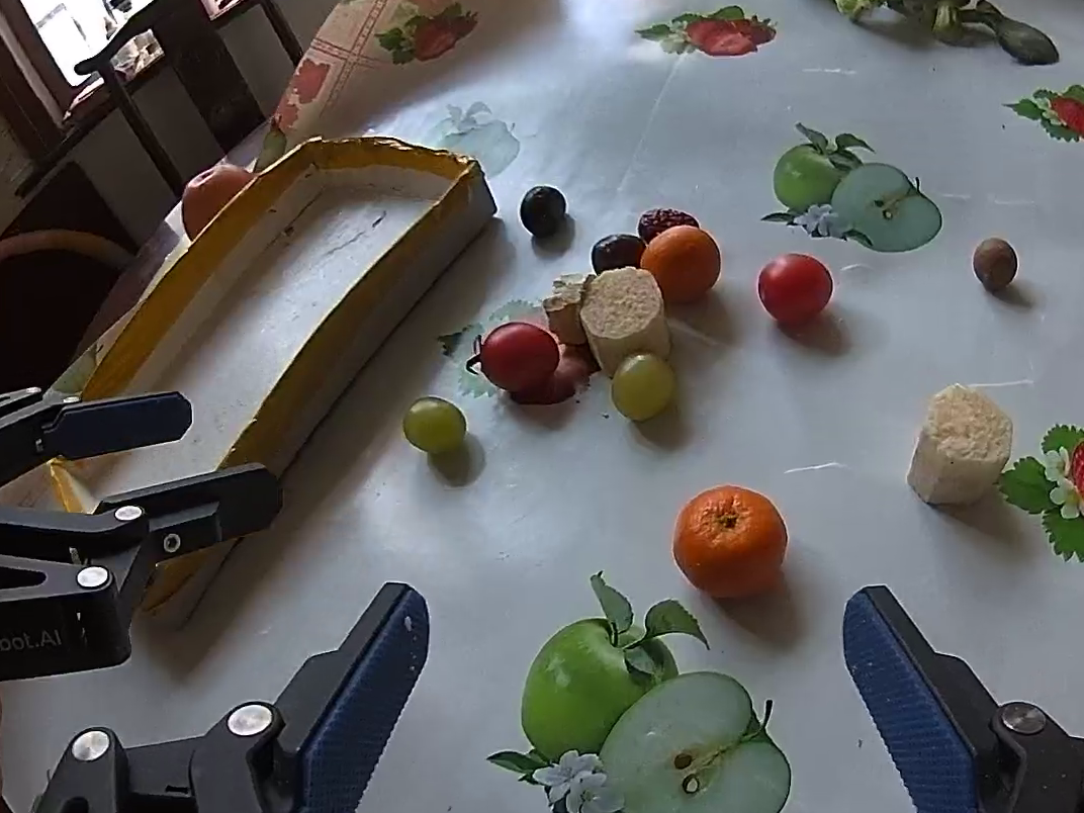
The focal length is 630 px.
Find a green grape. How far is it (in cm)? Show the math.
Position in the image: (642, 387)
Edge pixels: (619, 410), (667, 362)
Span in the image = √((667 − 619)² + (410 − 362)²) = 68 px
True span ≈ 2.6 cm
Distance = focal length × true span ÷ span in the image = 630 × 2.6 ÷ 68 = 24.1 cm
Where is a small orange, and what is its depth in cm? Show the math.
Position in the image: (731, 529)
Edge pixels: (675, 531), (784, 553)
Span in the image = √((784 − 675)² + (553 − 531)²) = 111 px
True span ≈ 3.4 cm
Distance = focal length × true span ÷ span in the image = 630 × 3.4 ÷ 111 = 19.3 cm
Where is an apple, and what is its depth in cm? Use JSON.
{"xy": [693, 761], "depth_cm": 16.8}
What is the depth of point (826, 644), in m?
0.182
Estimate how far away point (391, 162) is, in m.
0.357
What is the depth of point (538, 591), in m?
0.214
